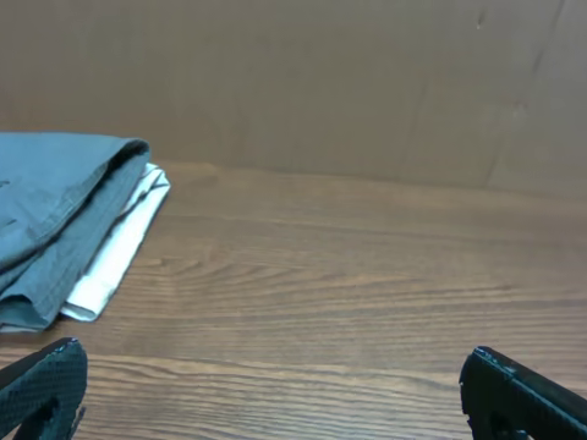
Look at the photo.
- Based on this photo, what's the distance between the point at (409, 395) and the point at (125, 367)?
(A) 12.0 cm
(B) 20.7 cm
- B
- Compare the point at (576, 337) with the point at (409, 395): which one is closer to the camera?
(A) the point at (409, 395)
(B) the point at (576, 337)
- A
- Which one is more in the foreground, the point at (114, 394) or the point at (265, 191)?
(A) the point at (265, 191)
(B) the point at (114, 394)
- B
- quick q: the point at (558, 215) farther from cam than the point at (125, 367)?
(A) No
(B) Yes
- B
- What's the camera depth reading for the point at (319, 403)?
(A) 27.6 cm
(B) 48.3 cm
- A
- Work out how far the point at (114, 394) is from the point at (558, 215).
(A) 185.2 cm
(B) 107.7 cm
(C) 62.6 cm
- C
